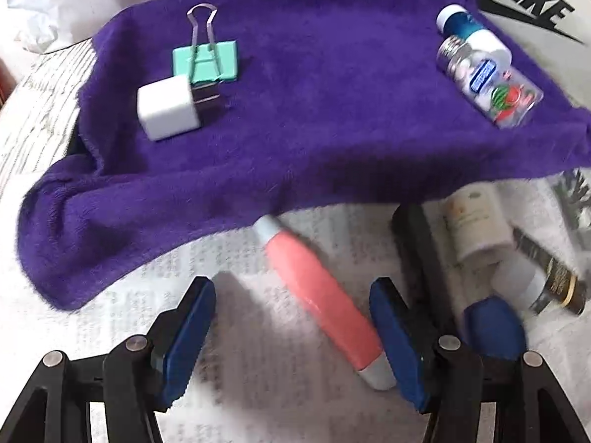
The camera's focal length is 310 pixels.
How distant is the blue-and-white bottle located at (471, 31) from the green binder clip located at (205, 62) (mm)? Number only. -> 208
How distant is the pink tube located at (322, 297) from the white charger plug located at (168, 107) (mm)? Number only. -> 114
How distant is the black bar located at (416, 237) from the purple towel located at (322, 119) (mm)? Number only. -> 84
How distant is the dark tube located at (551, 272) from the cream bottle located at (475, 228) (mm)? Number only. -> 64
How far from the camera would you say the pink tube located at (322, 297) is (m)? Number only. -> 0.112
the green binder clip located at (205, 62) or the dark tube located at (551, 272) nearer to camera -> dark tube
